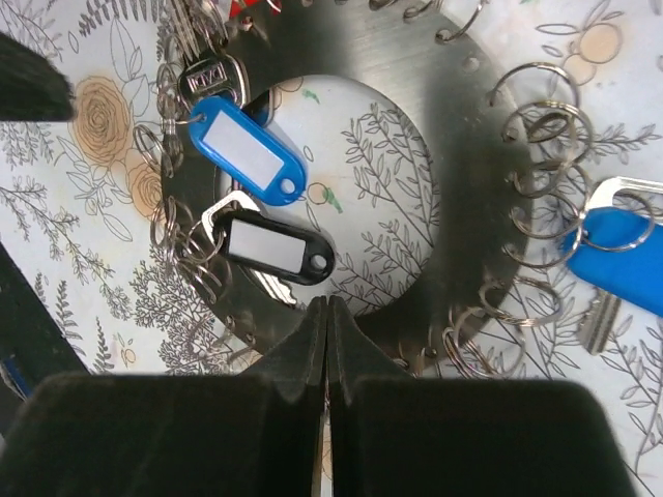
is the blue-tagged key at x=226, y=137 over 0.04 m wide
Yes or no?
no
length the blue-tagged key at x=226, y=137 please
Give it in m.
It measures roughly 0.050 m.
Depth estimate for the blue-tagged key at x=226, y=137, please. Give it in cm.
Looks like 14.8 cm.
